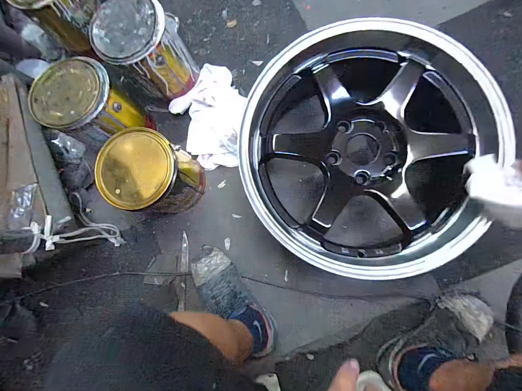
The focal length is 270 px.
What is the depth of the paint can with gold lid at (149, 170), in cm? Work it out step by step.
Edge pixels: (94, 170), (204, 170)
Physical size ≈ 25.3 cm
Apparent size = 204 - 94 = 110 px
Distance from the camera = focal length * physical size / apparent size = 270 * 25.3 / 110 = 62.1 cm
